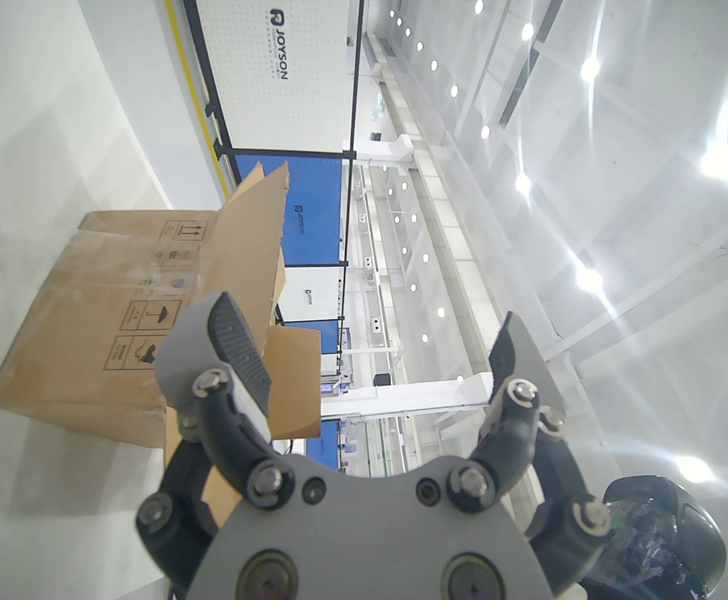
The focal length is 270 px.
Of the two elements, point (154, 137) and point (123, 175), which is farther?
point (154, 137)

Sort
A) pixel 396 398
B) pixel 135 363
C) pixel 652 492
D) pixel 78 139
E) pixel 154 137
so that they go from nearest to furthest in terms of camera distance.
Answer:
1. pixel 135 363
2. pixel 78 139
3. pixel 652 492
4. pixel 154 137
5. pixel 396 398

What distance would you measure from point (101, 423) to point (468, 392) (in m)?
7.63

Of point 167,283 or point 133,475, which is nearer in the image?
point 167,283

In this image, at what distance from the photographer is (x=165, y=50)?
141.3 cm

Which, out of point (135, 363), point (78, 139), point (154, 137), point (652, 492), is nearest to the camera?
point (135, 363)

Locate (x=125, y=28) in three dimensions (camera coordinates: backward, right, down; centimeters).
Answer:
(-107.5, -111.7, -123.5)

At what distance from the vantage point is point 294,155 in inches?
91.65

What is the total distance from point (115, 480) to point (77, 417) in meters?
0.21

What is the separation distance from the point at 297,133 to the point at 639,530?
269.6cm

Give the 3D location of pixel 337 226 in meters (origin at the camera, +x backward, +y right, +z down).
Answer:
(-3.024, -0.371, -0.814)

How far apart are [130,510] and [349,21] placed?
8.436 feet

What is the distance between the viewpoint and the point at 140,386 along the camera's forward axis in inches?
8.64

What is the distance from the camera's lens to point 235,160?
2.30m

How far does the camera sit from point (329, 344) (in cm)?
543.4

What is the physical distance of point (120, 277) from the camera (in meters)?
0.27

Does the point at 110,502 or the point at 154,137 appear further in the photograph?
the point at 154,137

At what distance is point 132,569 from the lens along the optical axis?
0.35 metres

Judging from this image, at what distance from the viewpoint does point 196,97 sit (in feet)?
5.99

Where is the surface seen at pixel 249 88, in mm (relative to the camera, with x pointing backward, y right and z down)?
(-1890, -885, -1529)

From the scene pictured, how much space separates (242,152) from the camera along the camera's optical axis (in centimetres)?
225.4

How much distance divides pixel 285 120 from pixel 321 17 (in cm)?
70.7

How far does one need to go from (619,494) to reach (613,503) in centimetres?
2.4
